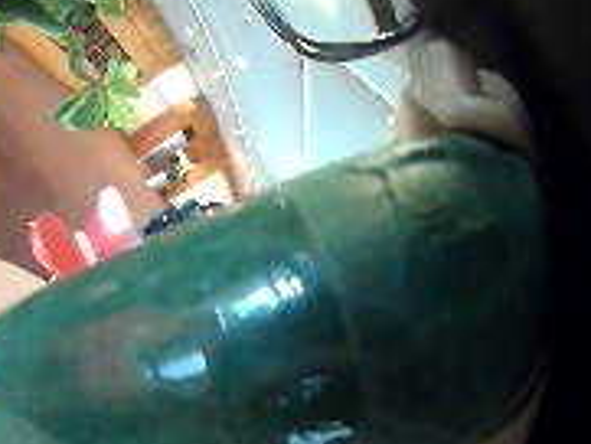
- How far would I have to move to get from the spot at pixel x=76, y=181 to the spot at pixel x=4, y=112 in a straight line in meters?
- The estimated distance from the spot at pixel x=4, y=112 to the spot at pixel x=76, y=181 is 1.23 meters.
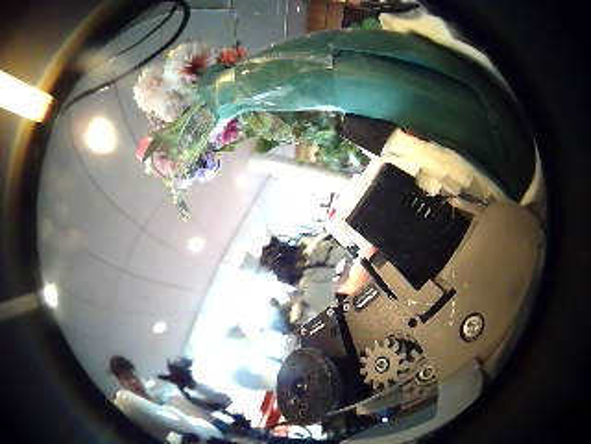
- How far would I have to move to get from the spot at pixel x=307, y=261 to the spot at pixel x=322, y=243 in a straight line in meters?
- The estimated distance from the spot at pixel x=322, y=243 to the spot at pixel x=307, y=261 is 0.04 meters.
